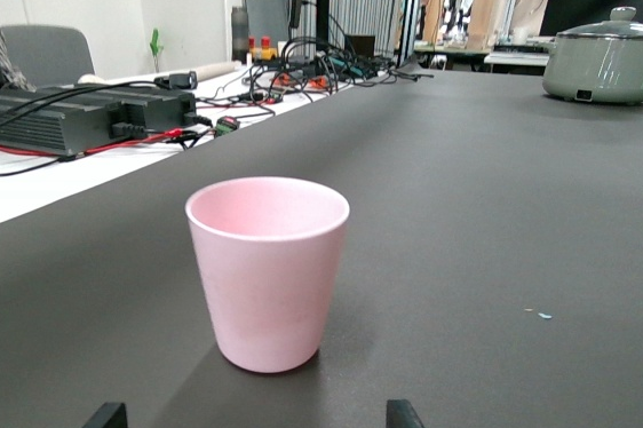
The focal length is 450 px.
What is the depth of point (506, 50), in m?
2.724
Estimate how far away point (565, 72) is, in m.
1.019
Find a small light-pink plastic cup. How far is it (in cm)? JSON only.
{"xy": [269, 298], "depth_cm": 19.5}
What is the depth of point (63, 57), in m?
2.014
